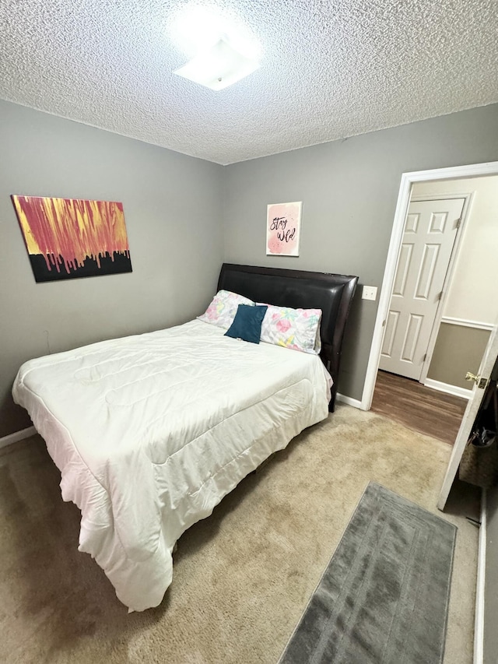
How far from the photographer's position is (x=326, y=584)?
4.12ft

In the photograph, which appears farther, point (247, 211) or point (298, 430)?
point (247, 211)

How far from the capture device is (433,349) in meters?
3.05

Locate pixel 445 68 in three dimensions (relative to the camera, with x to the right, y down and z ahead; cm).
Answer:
(99, -133, 132)

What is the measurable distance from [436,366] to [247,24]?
11.1 ft

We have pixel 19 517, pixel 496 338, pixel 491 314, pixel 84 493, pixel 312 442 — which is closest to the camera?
pixel 84 493

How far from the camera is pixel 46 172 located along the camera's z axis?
76.5 inches

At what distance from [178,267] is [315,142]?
178 cm

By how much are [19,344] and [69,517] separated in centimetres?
133

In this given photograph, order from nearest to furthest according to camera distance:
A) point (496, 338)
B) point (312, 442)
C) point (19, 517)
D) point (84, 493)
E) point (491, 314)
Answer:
point (84, 493), point (496, 338), point (19, 517), point (312, 442), point (491, 314)

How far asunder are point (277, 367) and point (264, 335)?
0.57 meters

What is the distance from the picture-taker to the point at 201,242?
121 inches

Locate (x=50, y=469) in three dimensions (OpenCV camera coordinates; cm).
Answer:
(-142, 99, 188)

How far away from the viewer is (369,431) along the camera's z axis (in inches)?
90.2

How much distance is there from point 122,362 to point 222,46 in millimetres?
1916

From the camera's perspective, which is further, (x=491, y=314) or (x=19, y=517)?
(x=491, y=314)

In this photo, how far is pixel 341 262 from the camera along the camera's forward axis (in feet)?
8.05

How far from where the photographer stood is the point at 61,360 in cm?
195

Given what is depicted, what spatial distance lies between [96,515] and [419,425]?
2.57 meters

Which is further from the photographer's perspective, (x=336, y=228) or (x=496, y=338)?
(x=336, y=228)

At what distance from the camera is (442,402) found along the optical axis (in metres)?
2.79

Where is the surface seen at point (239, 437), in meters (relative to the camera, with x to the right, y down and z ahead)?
(-0.06, 0.62, 1.54)

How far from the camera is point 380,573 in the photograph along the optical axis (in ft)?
4.26
